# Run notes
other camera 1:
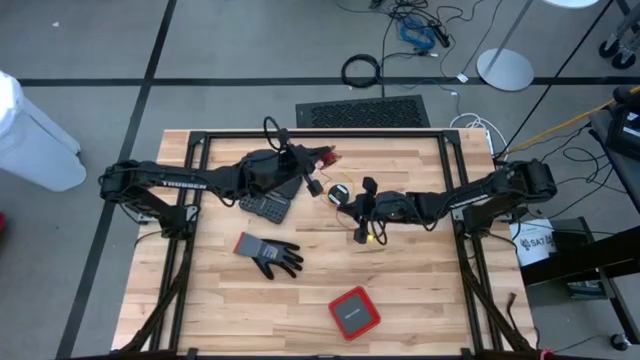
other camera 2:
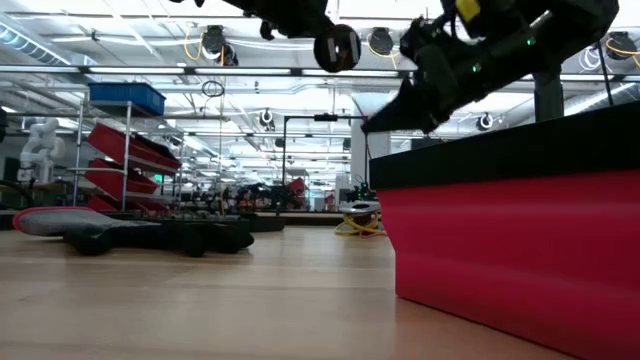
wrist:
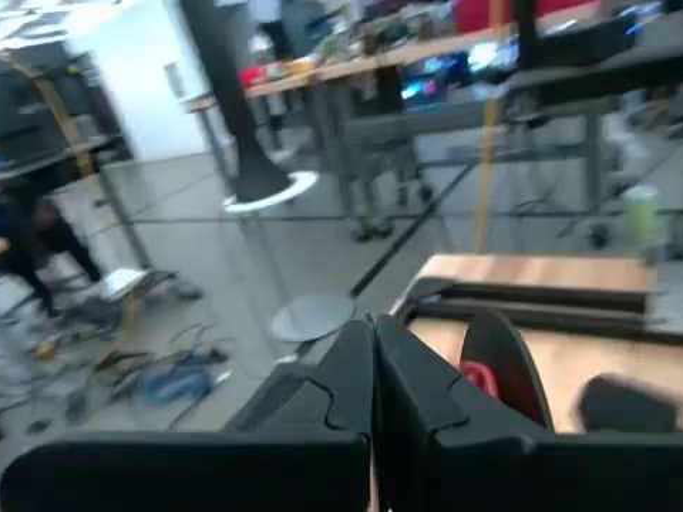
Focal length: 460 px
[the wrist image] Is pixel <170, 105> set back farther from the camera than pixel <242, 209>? yes
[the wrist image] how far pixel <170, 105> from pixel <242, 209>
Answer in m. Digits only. 3.85
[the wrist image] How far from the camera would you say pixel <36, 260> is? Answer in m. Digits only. 2.28
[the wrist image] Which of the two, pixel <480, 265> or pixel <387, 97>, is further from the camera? pixel <387, 97>
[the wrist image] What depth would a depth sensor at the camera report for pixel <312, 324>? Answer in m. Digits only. 2.05
